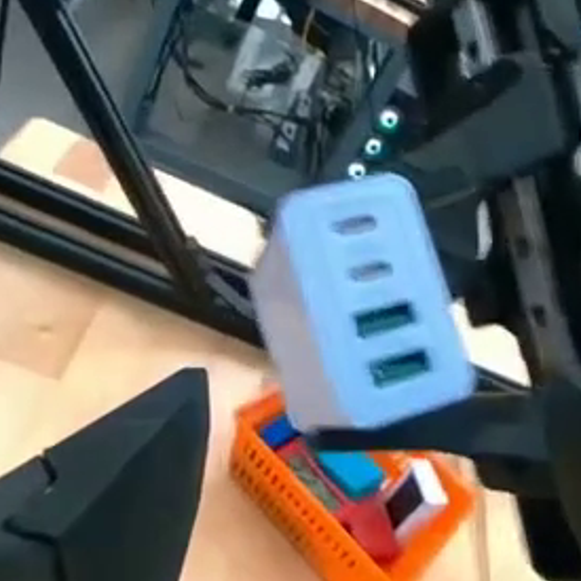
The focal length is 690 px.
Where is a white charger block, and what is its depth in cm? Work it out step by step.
Pixel: (362, 341)
Opposite edges: (315, 186), (390, 423)
Size in pixels = sqrt((390 - 315)^2 + (423 - 186)^2) = 249 px
Physical size ≈ 4.6 cm
Distance from the camera = focal length * physical size / size in pixels = 690 * 4.6 / 249 = 12.7 cm
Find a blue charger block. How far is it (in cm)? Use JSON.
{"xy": [353, 472], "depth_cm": 47.7}
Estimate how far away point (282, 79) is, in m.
2.671
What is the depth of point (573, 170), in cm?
19.1
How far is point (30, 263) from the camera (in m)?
0.531
